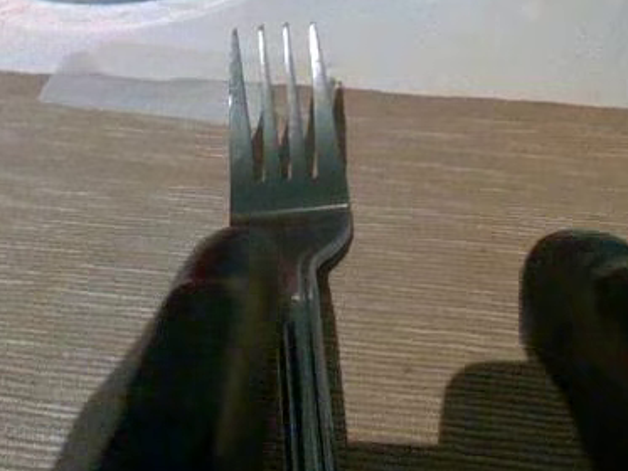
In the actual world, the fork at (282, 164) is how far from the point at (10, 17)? Best guess: 14.5 cm.
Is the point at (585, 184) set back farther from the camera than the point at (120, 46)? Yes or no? No.
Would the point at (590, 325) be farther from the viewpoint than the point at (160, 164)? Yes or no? No.
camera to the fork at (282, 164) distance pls 15.8 cm or so.
